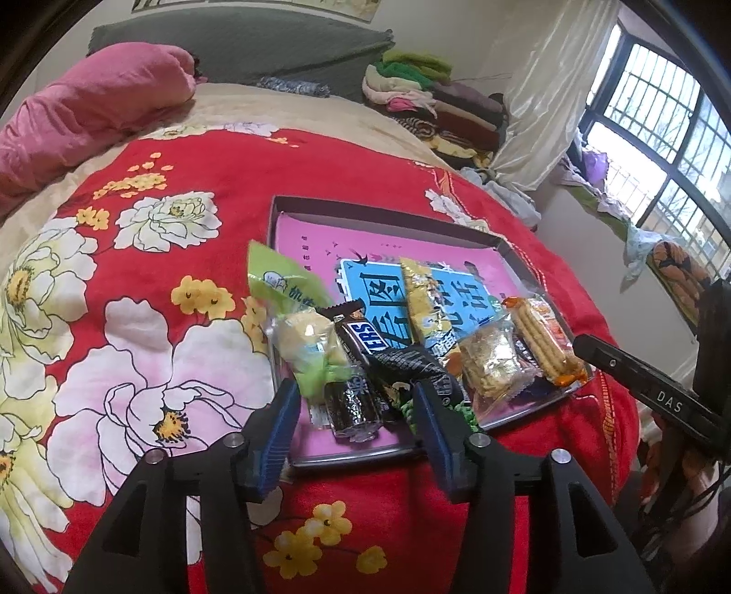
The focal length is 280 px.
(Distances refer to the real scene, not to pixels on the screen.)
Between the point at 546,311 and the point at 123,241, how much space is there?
36.6 centimetres

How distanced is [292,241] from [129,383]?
174mm

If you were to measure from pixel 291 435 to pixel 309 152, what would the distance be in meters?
0.464

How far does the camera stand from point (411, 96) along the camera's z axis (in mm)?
1268

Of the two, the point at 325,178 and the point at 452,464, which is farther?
the point at 325,178

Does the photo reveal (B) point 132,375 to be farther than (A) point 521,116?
No

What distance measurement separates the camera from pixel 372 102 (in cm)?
143.2

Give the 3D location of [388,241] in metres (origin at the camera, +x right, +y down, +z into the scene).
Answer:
(0.030, -0.076, 0.293)

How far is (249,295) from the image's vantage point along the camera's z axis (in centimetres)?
18.7

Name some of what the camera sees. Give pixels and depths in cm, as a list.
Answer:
- dark snack pack (354,405): 13.7 cm

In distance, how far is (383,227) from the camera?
11.60 inches

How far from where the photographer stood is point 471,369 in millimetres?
182

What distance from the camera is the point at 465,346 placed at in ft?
0.635

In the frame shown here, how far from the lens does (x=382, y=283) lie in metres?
0.246

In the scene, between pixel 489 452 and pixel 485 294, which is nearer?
pixel 489 452

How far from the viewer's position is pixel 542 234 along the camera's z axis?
5.026 ft

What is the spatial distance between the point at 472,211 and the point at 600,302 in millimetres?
1409

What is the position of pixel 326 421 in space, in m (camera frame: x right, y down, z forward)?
(-0.019, 0.061, 0.148)
